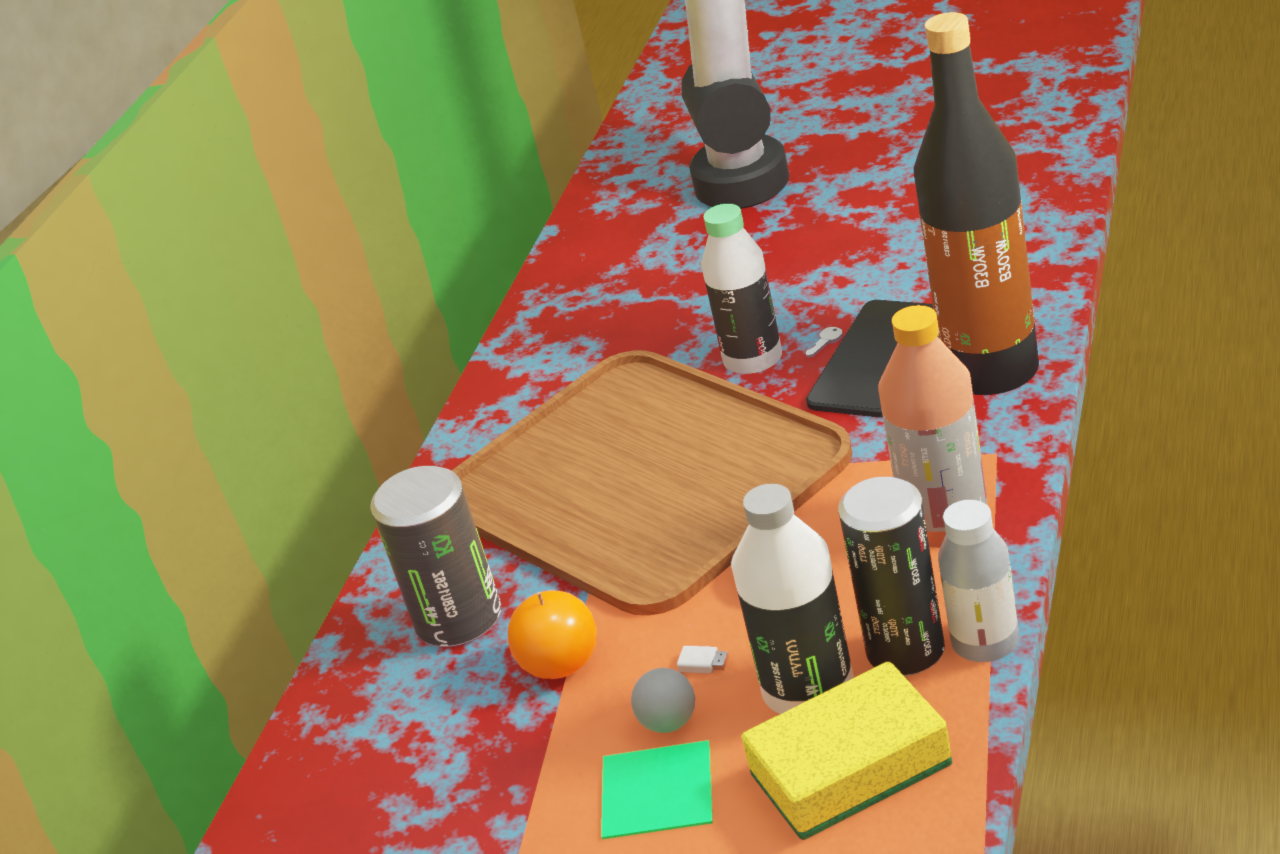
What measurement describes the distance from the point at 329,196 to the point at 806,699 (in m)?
0.771

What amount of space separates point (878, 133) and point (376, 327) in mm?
522

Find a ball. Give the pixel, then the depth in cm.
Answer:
(663, 700), 129.5 cm

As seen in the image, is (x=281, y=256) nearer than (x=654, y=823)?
No

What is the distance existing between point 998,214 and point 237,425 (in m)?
0.660

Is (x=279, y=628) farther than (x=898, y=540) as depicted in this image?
Yes

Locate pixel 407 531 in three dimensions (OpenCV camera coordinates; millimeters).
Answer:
(-161, 72, 1372)

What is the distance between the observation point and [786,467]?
152.3cm

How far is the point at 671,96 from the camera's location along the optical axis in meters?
2.083

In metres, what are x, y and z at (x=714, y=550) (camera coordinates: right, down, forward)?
(0.055, 0.091, 1.460)

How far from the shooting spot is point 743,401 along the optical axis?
160.5cm

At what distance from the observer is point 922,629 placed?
4.242 ft

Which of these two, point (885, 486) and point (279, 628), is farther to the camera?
point (279, 628)

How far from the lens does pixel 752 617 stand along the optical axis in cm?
126.9

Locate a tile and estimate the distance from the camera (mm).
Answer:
(656, 790), 1278 mm

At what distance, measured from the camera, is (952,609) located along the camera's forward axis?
4.261 feet

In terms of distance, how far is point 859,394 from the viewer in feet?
5.155

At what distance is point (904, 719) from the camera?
4.050 ft

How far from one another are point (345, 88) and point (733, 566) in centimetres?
79.5
